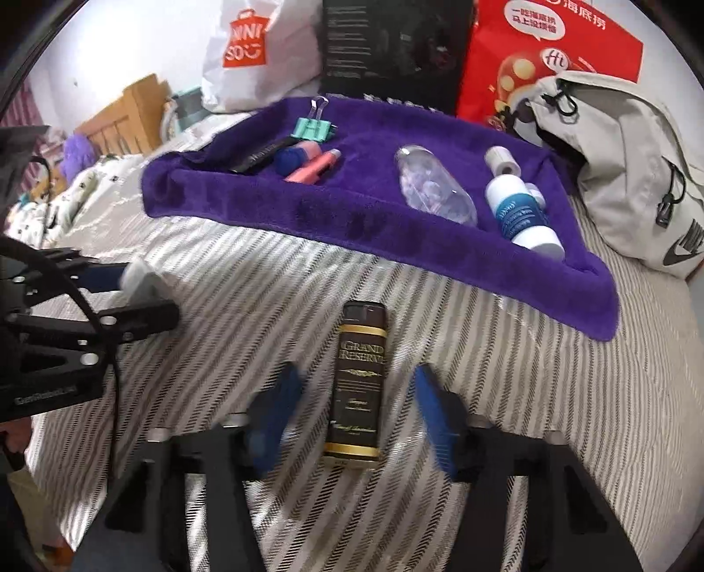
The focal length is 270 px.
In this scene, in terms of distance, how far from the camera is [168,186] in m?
0.174

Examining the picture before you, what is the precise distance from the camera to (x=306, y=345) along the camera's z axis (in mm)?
132

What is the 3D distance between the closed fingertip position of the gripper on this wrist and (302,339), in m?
0.034

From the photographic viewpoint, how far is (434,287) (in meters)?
0.152

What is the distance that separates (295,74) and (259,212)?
1.050ft

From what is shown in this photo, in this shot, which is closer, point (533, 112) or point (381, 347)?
point (381, 347)

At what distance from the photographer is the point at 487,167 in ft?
0.755

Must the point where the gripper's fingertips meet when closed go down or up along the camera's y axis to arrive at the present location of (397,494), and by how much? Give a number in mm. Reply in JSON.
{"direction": "down", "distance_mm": 46}

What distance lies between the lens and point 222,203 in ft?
0.557

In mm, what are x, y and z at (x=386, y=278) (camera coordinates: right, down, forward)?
(17, -12, 156)

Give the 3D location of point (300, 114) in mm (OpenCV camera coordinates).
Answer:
(-72, -230, 275)

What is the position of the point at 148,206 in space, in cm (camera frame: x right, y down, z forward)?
(-19.3, -8.6, 18.4)

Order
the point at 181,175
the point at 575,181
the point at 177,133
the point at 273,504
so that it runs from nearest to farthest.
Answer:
1. the point at 273,504
2. the point at 181,175
3. the point at 575,181
4. the point at 177,133

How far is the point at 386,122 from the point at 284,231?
7.82 inches

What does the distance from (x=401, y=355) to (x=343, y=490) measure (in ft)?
0.229

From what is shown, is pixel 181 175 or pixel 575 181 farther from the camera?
pixel 575 181

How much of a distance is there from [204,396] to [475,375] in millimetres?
136

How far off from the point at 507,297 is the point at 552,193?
124 mm

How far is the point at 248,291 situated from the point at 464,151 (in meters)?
0.258

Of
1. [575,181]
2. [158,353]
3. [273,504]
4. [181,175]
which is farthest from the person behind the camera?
[575,181]

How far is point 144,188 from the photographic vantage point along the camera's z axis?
0.171m

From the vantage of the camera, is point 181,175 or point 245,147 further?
point 245,147

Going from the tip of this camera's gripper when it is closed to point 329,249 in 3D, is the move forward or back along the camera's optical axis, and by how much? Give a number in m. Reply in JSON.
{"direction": "forward", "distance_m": 0.038}

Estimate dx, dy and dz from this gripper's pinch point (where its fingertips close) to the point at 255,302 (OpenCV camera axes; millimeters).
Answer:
(-59, -35, 16)

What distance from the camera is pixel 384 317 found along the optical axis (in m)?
0.133

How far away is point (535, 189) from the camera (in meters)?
0.179

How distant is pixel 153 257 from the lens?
0.167 metres
